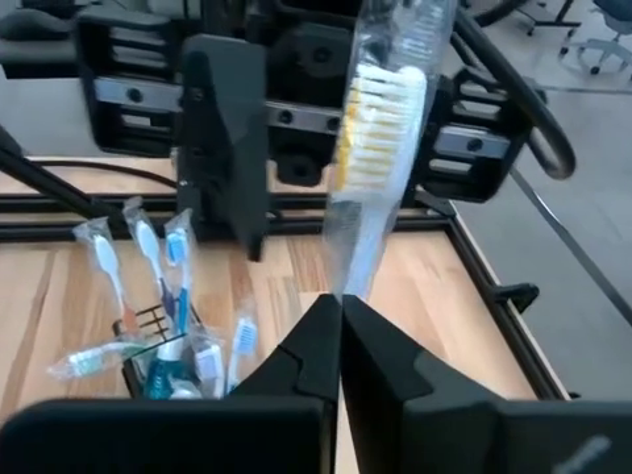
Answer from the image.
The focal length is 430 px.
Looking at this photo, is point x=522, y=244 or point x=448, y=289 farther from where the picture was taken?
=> point x=522, y=244
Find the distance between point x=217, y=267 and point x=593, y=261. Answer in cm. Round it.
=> about 215 cm
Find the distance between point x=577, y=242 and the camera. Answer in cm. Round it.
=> about 220 cm
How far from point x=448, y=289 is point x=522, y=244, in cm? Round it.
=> about 169 cm
